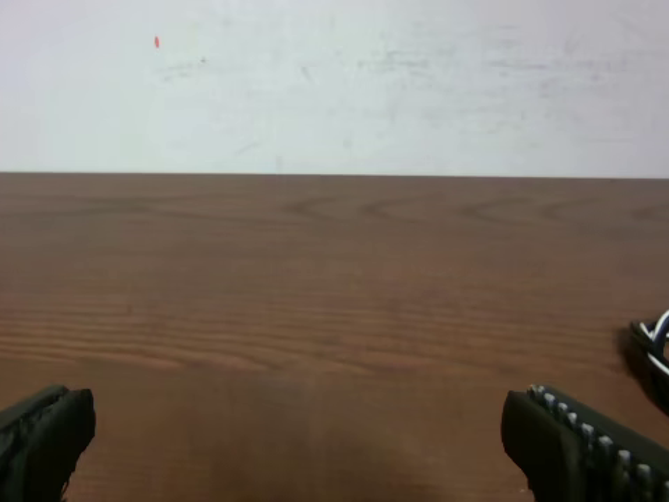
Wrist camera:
the point at column 195, row 357 z distance from camera ... 32.3 centimeters
measured depth of the point at column 127, row 472 ... 24.7 centimeters
Euclidean the point at column 386, row 177–the point at column 569, row 149 ... 23.5 centimeters
the point at column 156, row 151/the point at column 134, row 345 closer to camera ... the point at column 134, row 345
